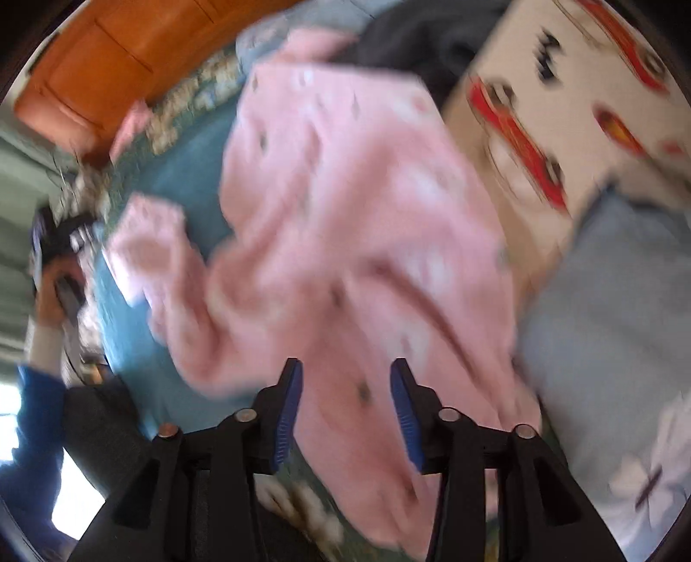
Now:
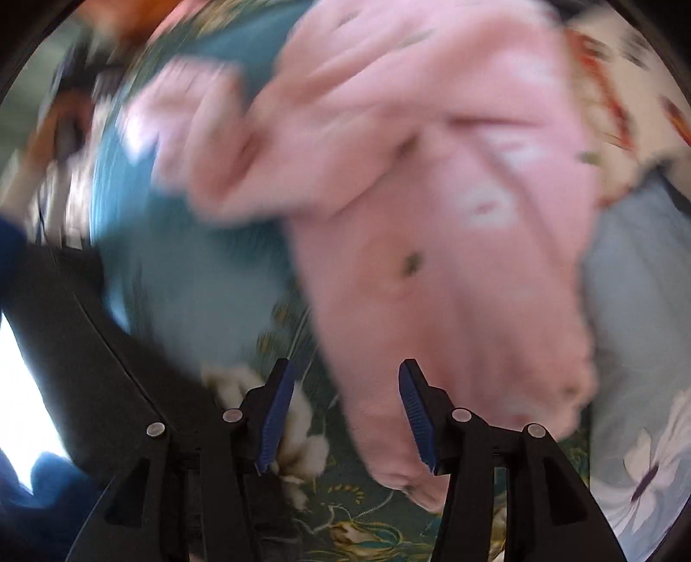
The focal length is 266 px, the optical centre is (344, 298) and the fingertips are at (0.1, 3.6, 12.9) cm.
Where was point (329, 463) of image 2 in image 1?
[344, 532]
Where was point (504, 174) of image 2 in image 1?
[419, 302]
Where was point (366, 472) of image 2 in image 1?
[369, 543]
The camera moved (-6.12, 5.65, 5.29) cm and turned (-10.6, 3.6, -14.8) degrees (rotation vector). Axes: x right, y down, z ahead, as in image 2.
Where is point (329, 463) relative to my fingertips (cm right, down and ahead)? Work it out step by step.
Match in image 1: (344, 532)
Lens distortion: too large to triangulate
Estimated depth ≈ 17.8 cm
Right of the camera ≈ -1.2 cm
Down from the camera ≈ 12.8 cm
Offset = (right, down, depth) − fingertips = (-1.2, 12.8, 17.8) − (0.1, 3.6, 12.9) = (-1.3, 9.2, 4.9) cm
Between the fingers? no
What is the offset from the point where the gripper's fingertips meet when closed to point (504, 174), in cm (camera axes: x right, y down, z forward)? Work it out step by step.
Match in image 1: (419, 302)
Lens distortion: too large to triangulate
Estimated depth ≈ 14.5 cm
Right of the camera ≈ 11.1 cm
Down from the camera ≈ -8.6 cm
Offset = (right, down, depth) − fingertips = (11.1, -8.6, 14.5) − (0.1, 3.6, 12.9) = (11.0, -12.2, 1.6) cm
Between the fingers? no
